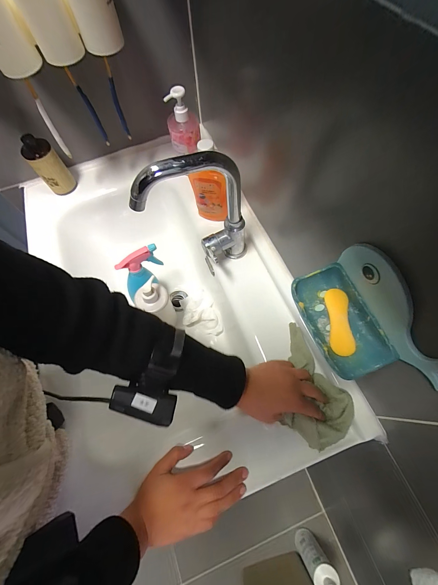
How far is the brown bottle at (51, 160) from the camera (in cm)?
57.3
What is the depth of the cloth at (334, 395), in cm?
40.1
